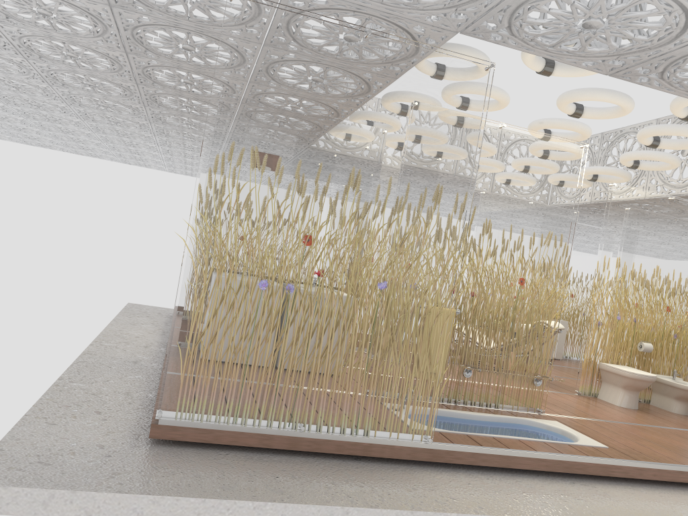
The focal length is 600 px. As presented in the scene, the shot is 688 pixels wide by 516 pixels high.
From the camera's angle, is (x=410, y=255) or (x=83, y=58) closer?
(x=410, y=255)

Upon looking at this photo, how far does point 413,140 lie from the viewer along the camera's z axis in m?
3.89

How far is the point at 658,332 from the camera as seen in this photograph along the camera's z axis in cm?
744

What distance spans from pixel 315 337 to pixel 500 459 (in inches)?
63.2

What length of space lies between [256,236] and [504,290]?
2761mm

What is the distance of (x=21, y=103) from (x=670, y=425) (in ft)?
33.5

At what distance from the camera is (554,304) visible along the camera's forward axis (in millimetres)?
5627

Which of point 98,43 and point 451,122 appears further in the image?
point 98,43

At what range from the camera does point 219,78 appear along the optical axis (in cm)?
357

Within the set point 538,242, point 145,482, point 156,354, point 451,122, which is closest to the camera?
point 145,482

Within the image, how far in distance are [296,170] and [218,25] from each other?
178 cm

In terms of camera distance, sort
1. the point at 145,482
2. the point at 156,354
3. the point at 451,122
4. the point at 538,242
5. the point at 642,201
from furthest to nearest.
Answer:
the point at 642,201 → the point at 156,354 → the point at 538,242 → the point at 451,122 → the point at 145,482

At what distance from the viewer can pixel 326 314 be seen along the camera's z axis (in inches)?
149

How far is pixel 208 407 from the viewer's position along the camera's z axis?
11.9ft

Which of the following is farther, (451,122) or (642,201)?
(642,201)

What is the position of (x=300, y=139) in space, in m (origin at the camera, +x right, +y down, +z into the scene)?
(-0.27, -0.74, 3.71)

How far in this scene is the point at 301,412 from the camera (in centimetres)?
377

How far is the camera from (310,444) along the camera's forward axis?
3.81 m

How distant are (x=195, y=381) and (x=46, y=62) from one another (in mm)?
5024

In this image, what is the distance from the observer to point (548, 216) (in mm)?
5577

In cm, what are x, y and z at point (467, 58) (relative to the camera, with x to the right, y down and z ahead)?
(82, -133, 397)

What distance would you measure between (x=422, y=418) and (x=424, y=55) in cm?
240

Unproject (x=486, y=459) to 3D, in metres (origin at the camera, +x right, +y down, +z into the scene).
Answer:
(0.98, 1.39, 4.13)
